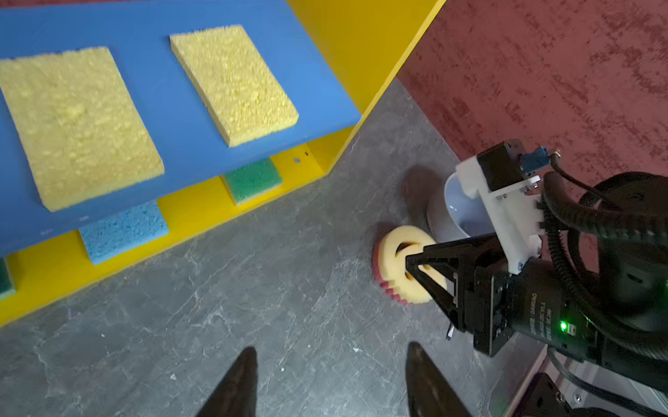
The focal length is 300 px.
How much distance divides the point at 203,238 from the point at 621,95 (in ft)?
2.021

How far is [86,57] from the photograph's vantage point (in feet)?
0.796

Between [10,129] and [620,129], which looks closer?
[10,129]

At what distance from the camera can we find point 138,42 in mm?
283

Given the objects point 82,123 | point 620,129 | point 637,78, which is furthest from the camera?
point 620,129

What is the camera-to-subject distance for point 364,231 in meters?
0.469

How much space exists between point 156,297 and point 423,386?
34.3cm

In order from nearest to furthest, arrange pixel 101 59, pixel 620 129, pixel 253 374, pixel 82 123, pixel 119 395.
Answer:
pixel 253 374 < pixel 82 123 < pixel 101 59 < pixel 119 395 < pixel 620 129

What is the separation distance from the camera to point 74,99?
0.746 ft

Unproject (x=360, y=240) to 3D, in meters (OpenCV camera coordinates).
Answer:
(0.040, 0.044, 0.460)

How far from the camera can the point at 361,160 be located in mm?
519

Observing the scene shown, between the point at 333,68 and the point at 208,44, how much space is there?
14.3 centimetres

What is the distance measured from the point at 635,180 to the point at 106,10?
439mm

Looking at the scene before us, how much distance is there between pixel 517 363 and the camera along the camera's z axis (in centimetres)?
47.9

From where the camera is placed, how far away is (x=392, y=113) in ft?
1.935

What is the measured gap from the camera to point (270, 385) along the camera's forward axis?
1.148ft

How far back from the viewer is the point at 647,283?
14.7 cm

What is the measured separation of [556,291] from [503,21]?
1.566 feet

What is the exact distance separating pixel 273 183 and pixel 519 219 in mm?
285

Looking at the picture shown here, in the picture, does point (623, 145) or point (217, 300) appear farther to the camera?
point (623, 145)

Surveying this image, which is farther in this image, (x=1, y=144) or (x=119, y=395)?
(x=119, y=395)

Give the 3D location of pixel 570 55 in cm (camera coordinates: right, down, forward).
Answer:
(36.6, -22.3, 45.9)

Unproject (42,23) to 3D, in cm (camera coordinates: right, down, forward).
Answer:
(-25.7, -15.3, 25.6)
